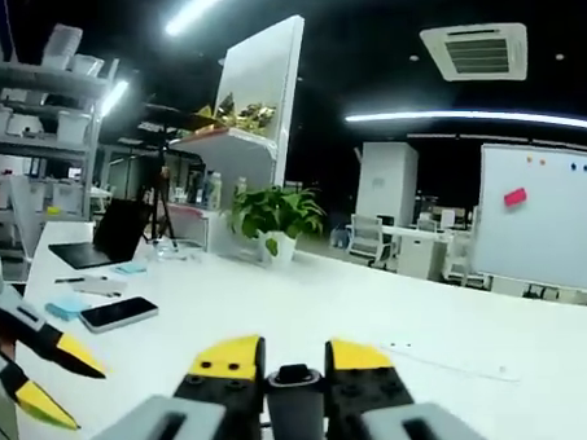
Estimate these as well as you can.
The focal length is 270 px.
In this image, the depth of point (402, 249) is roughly 304.1 cm.
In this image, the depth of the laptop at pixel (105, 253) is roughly 78.3 cm.
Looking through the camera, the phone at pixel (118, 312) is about 42.6 cm away.
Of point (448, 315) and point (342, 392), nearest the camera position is point (342, 392).
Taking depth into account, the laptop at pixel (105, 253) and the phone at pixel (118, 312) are 48.1 cm apart.
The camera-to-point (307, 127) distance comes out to 526.5 cm.
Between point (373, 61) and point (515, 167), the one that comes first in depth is point (515, 167).
